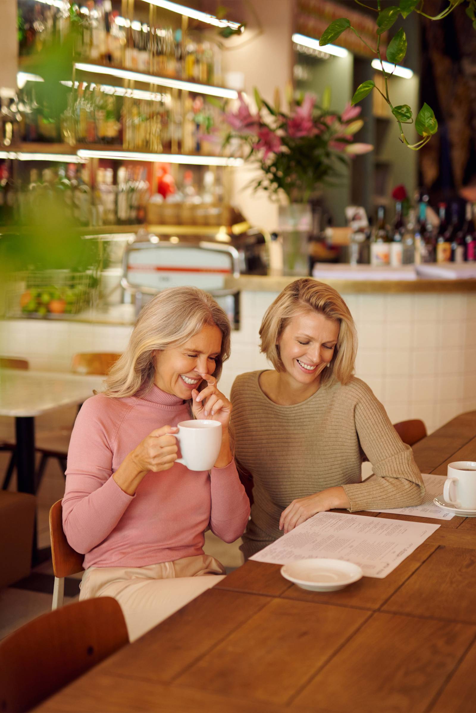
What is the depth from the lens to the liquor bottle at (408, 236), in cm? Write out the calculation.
Edge pixels: (409, 210), (408, 264)
Physical span across the line of sight ≈ 28.5 cm
Span in pixels = sqrt((409 - 408)^2 + (264 - 210)^2) = 54 px
Focal length ≈ 800 px
Depth = focal length * physical span / span in pixels = 800 * 28.5 / 54 = 422.2 cm
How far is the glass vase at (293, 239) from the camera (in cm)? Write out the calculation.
Edge pixels: (295, 203), (295, 275)
Physical span across the line of sight ≈ 36.7 cm
Span in pixels = 275 - 203 = 72 px
Depth = focal length * physical span / span in pixels = 800 * 36.7 / 72 = 407.8 cm
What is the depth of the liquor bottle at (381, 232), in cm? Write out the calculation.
Edge pixels: (380, 206), (380, 266)
Physical span across the line of sight ≈ 31.5 cm
Span in pixels = 266 - 206 = 60 px
Depth = focal length * physical span / span in pixels = 800 * 31.5 / 60 = 420.0 cm
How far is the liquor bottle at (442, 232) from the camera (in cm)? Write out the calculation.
Edge pixels: (443, 202), (443, 263)
Physical span across the line of sight ≈ 34.2 cm
Span in pixels = 263 - 202 = 61 px
Depth = focal length * physical span / span in pixels = 800 * 34.2 / 61 = 448.5 cm
